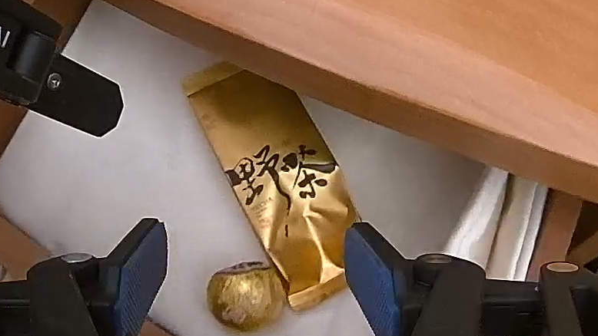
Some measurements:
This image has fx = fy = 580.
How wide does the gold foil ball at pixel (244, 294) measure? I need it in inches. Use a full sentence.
Width-wise, the gold foil ball at pixel (244, 294) comes in at 1.6 in.
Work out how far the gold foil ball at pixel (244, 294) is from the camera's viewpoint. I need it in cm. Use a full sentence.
The gold foil ball at pixel (244, 294) sits 28.0 cm from the camera.
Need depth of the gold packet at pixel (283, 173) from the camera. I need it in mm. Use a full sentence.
From where the picture was taken, the gold packet at pixel (283, 173) is about 307 mm away.
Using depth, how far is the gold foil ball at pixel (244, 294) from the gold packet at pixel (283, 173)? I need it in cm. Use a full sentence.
Measured point to point, the gold foil ball at pixel (244, 294) and the gold packet at pixel (283, 173) are 6.8 cm apart.
